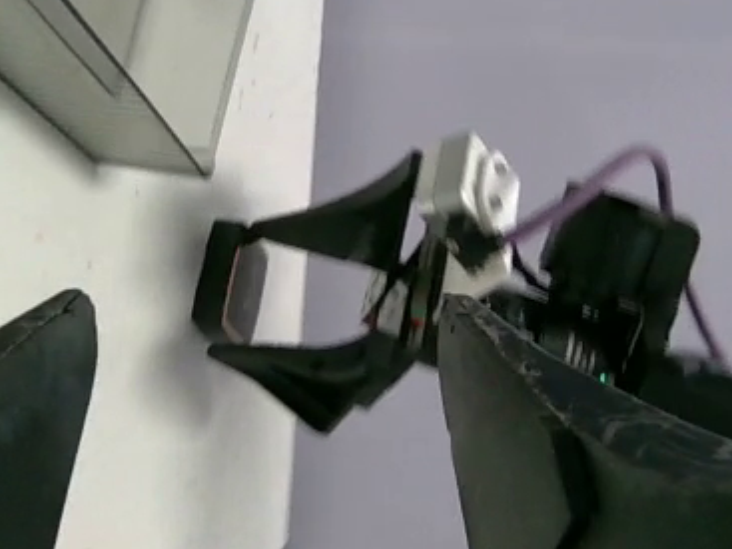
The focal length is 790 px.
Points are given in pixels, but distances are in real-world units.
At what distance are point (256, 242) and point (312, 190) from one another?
0.850 feet

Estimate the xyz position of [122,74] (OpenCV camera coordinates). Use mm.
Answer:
(-72, -59, 224)

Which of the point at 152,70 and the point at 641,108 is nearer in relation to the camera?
the point at 152,70

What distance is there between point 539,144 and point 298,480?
37.8 cm

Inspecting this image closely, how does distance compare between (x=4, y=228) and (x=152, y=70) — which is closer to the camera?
(x=4, y=228)

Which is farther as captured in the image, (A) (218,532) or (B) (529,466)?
(A) (218,532)

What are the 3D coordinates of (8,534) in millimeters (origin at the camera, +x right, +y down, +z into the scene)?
(-49, 35, 104)

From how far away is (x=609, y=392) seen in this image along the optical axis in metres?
0.10

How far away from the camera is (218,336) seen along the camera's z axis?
443 mm

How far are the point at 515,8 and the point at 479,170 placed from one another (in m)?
0.38

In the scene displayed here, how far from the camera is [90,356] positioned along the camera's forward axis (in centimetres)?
14.4

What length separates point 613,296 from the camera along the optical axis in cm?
41.2

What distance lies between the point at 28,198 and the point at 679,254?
1.004ft

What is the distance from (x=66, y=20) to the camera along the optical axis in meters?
0.19

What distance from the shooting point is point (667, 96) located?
65.7cm

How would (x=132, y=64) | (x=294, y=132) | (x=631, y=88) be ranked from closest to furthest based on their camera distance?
(x=132, y=64), (x=294, y=132), (x=631, y=88)

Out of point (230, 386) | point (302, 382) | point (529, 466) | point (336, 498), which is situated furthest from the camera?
point (336, 498)

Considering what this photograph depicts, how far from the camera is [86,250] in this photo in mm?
307

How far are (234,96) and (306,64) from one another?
16.0 centimetres

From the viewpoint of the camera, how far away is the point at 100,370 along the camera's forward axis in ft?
1.08

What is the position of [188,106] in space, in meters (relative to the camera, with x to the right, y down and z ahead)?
(-0.073, -0.069, 0.315)

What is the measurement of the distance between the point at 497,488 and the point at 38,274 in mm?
217

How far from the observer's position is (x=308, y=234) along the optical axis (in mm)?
462
